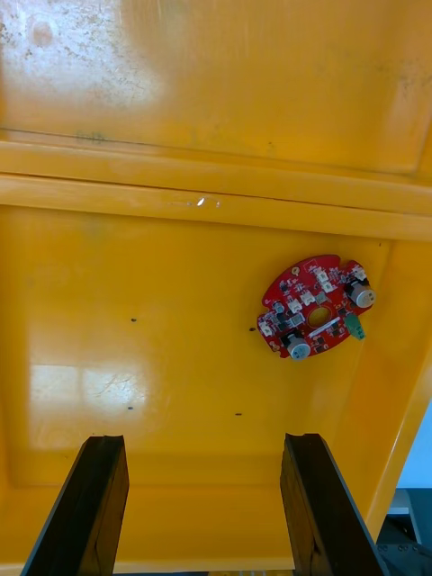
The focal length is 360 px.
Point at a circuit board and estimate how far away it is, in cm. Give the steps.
Pixel: (317, 304)
Edge pixels: (257, 325), (369, 286)
Size in pixels = √((369 − 257)² + (325 − 286)²) = 119 px
True size ≈ 8.8 cm
Distance = focal length × true size / size in pixels = 360 × 8.8 / 119 = 26.6 cm
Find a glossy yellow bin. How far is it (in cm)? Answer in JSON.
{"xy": [146, 196], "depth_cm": 18.2}
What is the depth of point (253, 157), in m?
0.241
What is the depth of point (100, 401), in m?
0.300
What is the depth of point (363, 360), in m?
0.303
